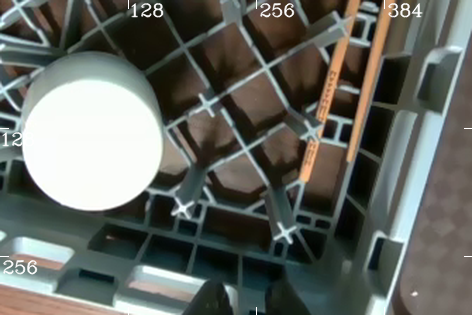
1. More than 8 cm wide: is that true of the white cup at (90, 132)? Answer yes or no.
no
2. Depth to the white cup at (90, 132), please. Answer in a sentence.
The range from the camera to the white cup at (90, 132) is 18.8 cm.
